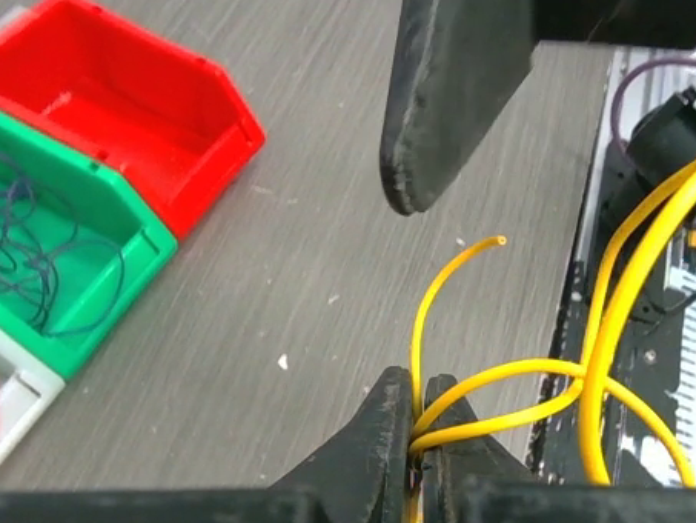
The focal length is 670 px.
The z-distance from the camera to pixel (263, 53) is 0.647 metres.
Out of pixel (157, 225) and pixel (400, 122), the one further from the camera is pixel (157, 225).
The straight-line distance between pixel (420, 417) and pixel (400, 122) is 0.049 metres.
When pixel (435, 457) and pixel (420, 417) are compared by distance to the camera, the closer is pixel (435, 457).
Looking through the camera, pixel (450, 20) is about 0.112 metres away.
